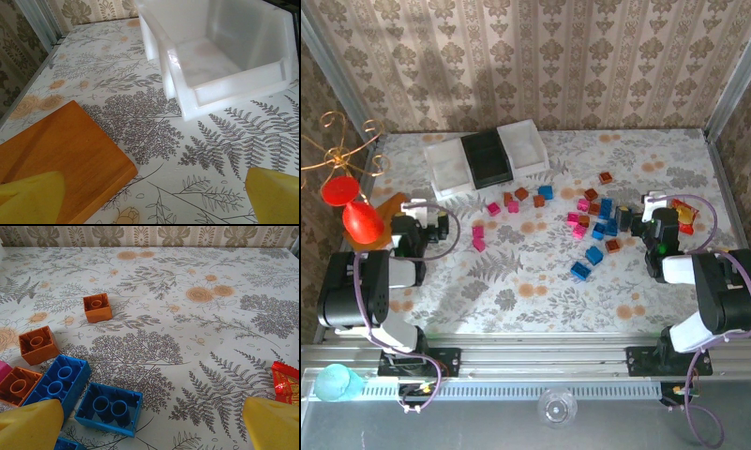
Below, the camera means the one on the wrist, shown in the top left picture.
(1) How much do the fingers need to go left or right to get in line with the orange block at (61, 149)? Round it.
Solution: Left 3 inches.
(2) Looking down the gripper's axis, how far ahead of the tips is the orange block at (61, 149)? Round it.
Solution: 3 inches.
